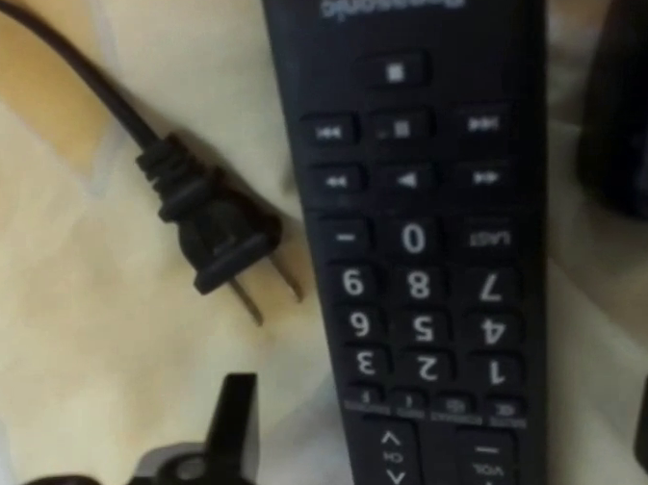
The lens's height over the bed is 15.9 centimeters.
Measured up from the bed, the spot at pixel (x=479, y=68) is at 2.7 centimeters.
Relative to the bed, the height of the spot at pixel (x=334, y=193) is 2.2 centimeters.
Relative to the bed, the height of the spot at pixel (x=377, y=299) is 2.0 centimeters.
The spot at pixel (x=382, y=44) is 2.6 centimeters above the bed.
